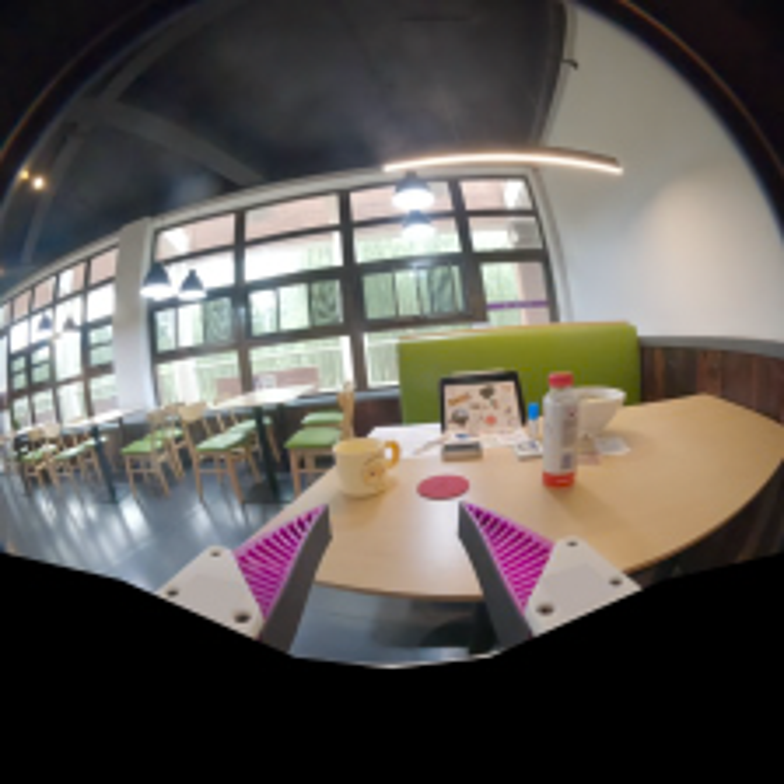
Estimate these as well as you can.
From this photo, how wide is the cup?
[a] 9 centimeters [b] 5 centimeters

[a]

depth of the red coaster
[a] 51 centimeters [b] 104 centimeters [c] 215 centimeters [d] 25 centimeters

[a]

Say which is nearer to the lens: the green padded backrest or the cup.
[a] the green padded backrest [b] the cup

[b]

